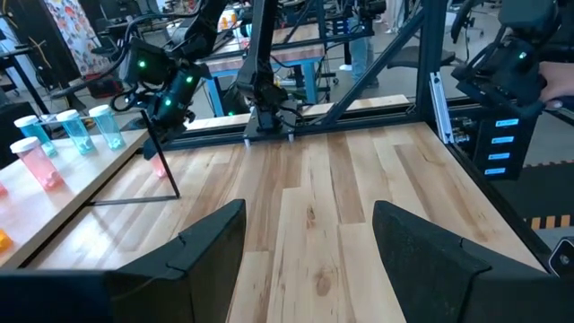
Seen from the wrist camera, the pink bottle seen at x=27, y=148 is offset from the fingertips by thirty-two centimetres left.
